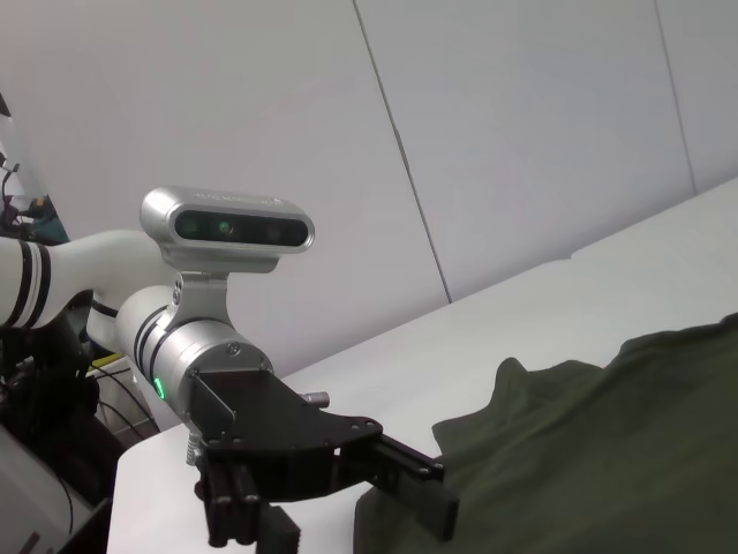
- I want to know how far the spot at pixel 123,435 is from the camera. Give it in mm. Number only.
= 2015
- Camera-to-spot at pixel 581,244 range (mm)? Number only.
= 964
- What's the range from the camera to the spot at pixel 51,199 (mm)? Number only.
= 781
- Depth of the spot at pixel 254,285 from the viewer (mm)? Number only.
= 856
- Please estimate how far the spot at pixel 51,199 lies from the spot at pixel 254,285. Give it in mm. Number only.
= 243
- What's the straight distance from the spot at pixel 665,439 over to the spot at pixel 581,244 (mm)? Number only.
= 536
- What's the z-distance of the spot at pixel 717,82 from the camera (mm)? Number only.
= 967
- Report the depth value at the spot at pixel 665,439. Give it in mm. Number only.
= 459
